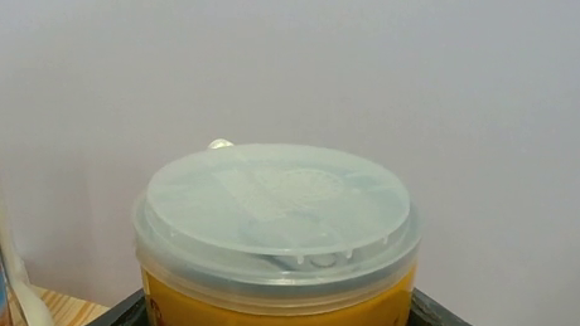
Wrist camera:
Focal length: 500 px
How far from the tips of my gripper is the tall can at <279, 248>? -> Something like 0.061 metres.
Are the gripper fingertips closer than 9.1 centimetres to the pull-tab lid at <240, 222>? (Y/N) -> Y
